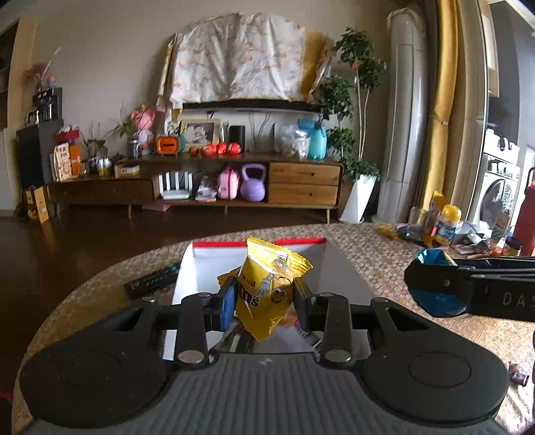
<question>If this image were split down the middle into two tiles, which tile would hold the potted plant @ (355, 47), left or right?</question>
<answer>right</answer>
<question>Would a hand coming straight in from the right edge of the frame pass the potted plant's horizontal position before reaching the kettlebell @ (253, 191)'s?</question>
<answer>yes</answer>
